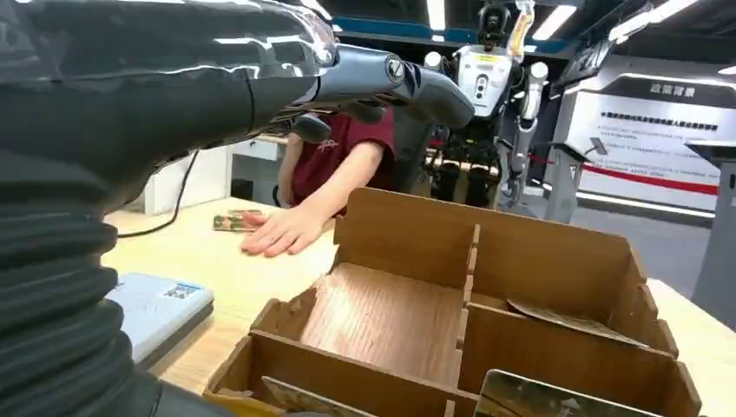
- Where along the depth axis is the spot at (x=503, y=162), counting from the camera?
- roughly 219.8 centimetres
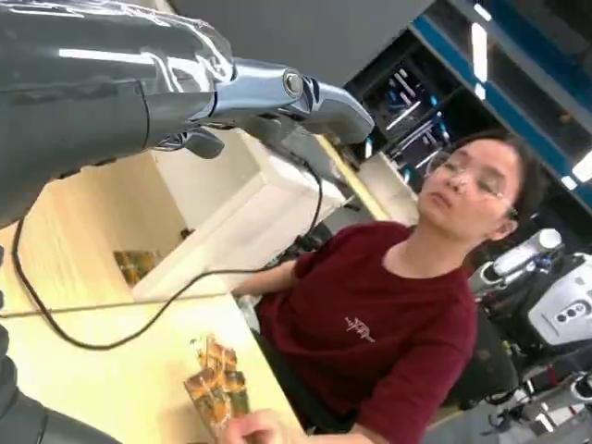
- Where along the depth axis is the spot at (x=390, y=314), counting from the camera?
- roughly 72.2 centimetres
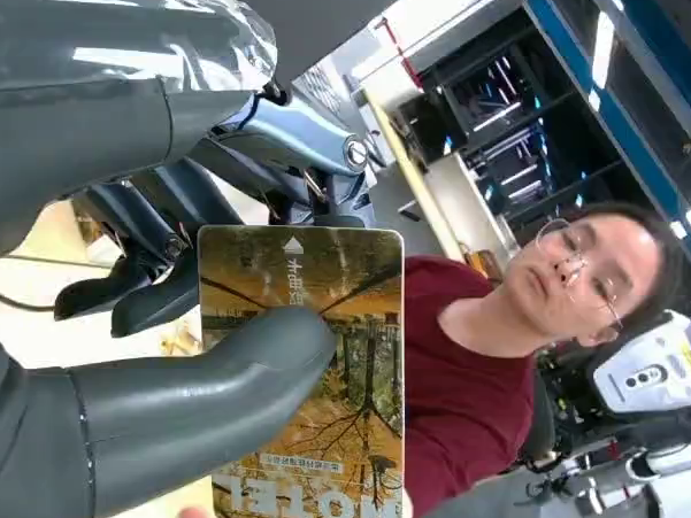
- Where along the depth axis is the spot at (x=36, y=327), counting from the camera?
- roughly 38.8 centimetres
